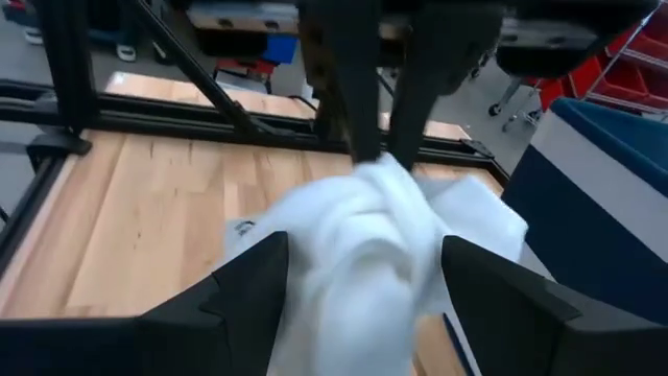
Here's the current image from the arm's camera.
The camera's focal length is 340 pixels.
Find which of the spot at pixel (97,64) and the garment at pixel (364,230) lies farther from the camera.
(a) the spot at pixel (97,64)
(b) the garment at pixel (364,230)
a
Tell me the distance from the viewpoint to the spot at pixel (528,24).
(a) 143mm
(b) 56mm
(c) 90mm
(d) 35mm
a
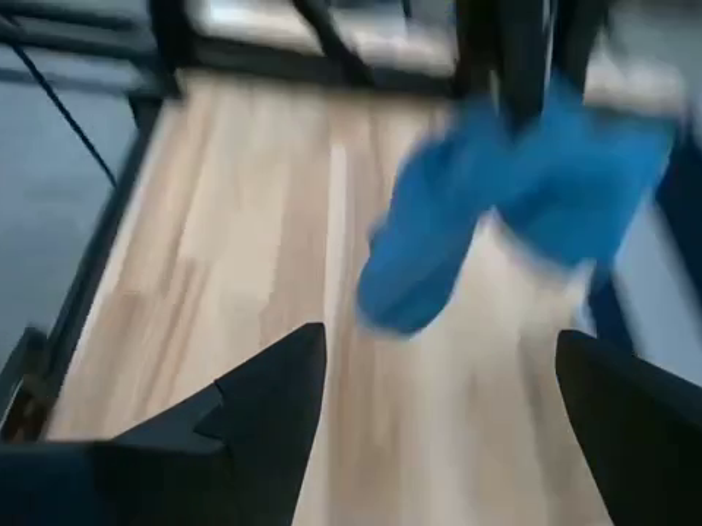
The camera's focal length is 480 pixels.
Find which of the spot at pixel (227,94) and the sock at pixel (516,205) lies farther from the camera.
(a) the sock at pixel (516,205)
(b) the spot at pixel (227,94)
b
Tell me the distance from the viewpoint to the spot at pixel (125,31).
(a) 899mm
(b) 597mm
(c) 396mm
b
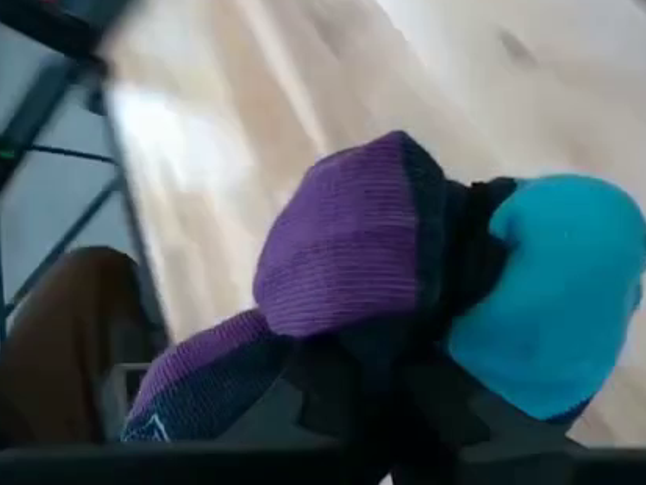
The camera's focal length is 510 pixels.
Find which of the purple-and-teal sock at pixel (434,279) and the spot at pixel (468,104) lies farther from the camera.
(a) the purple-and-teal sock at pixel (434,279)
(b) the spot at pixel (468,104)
b
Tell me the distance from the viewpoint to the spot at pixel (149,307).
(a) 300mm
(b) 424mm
b
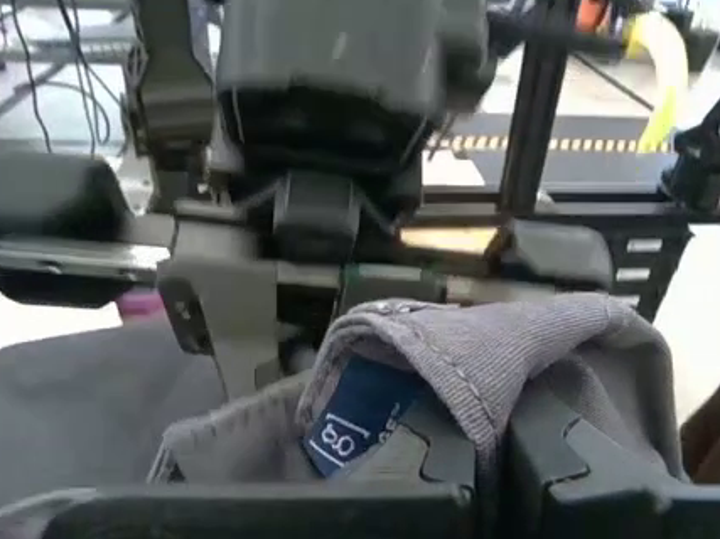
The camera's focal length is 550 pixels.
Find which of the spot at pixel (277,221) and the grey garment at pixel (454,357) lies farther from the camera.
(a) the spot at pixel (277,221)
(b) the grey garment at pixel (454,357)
a
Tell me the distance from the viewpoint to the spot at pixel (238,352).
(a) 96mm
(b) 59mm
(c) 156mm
c
